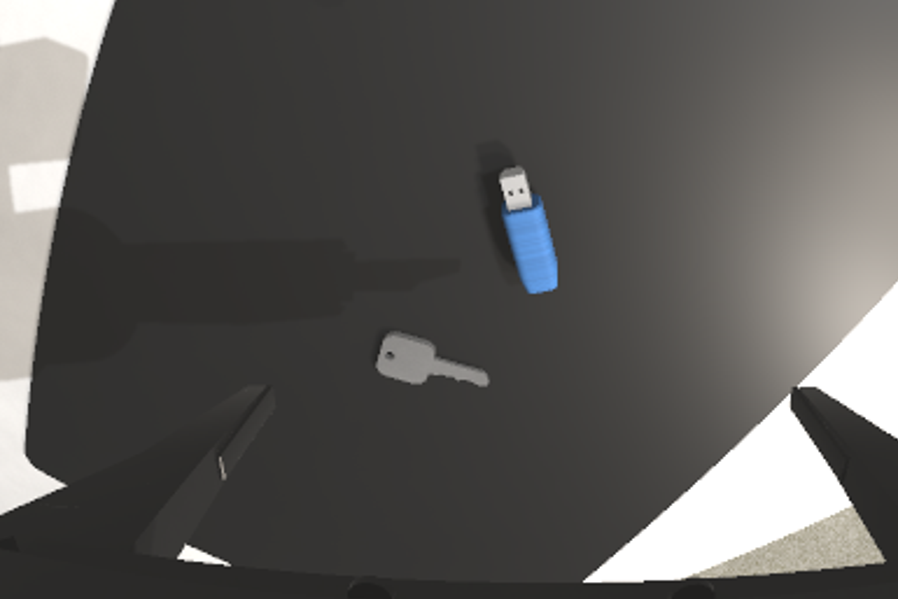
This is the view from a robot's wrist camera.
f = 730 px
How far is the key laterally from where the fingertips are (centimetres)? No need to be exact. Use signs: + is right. -4
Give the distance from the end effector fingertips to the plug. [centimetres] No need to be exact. 11
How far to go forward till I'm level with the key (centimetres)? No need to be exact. 14
